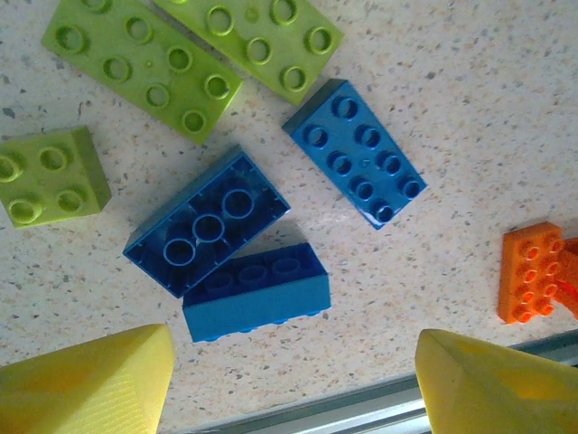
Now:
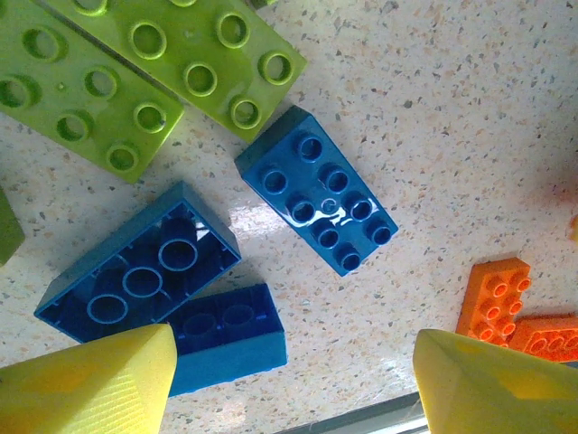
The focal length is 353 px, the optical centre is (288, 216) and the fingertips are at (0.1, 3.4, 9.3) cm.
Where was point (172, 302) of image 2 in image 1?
[231, 248]
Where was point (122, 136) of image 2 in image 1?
[194, 103]
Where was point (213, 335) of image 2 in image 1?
[265, 280]
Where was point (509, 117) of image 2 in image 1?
[526, 86]
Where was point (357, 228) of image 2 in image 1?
[389, 182]
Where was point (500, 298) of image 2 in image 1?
[535, 261]
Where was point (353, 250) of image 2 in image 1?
[386, 204]
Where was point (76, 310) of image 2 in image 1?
[154, 252]
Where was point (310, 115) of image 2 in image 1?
[346, 81]
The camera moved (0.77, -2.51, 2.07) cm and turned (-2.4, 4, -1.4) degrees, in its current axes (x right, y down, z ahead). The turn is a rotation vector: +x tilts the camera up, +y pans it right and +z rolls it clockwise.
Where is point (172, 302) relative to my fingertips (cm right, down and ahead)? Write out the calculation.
In image 1: (231, 248)
Lens distortion: small
With the camera's turn undone = (231, 248) rotated by (2.4, -4, 1.4) degrees = (205, 232)
Parallax in y = 232 - 302 = -70 px
Pixels from centre = 232 - 216 = 16 px
Depth = (focal length * move down - pixels from centre * move ahead) / parallax = (353 * (-2.51) - 16 * 2.07) / (-70) = (-886.03 - 33.12) / (-70) = -919.15 / (-70) = 13.1 cm
Right of the camera = (x - centre x) * depth / focal length = (172 - 288) * 13.1 / 353 = -4.3 cm
Down from the camera = (y - centre y) * depth / focal length = (302 - 216) * 13.1 / 353 = 3.2 cm
Offset = (right, down, depth) - fingertips = (-4.3, 3.2, 13.1) - (0.1, 3.4, 9.3) = (-4.4, -0.2, 3.8) cm
Would the fingertips close on that exact spot? no
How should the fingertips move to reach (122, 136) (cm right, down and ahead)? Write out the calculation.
In image 1: (194, 103)
Lens distortion: small
With the camera's turn undone = (194, 103) rotated by (2.4, -4, 1.4) degrees = (169, 81)
Parallax in y = 81 - 136 = -55 px
Pixels from centre = 81 - 216 = -135 px
Depth = (focal length * move down - pixels from centre * move ahead) / parallax = (353 * (-2.51) - (-135) * 2.07) / (-55) = (-886.03 - (-279.45)) / (-55) = -606.58 / (-55) = 11.0 cm
Right of the camera = (x - centre x) * depth / focal length = (122 - 288) * 11.0 / 353 = -5.2 cm
Down from the camera = (y - centre y) * depth / focal length = (136 - 216) * 11.0 / 353 = -2.5 cm
Offset = (right, down, depth) - fingertips = (-5.2, -2.5, 11.0) - (0.1, 3.4, 9.3) = (-5.3, -5.9, 1.7) cm
Would the fingertips close on that exact spot? no
